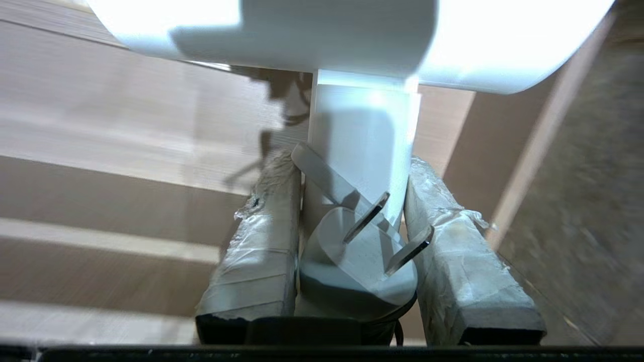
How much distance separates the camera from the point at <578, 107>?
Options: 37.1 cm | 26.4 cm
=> 37.1 cm
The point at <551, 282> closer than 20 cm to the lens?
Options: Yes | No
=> No
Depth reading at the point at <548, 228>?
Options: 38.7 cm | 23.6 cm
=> 38.7 cm
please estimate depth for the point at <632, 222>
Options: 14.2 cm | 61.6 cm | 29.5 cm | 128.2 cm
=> 29.5 cm
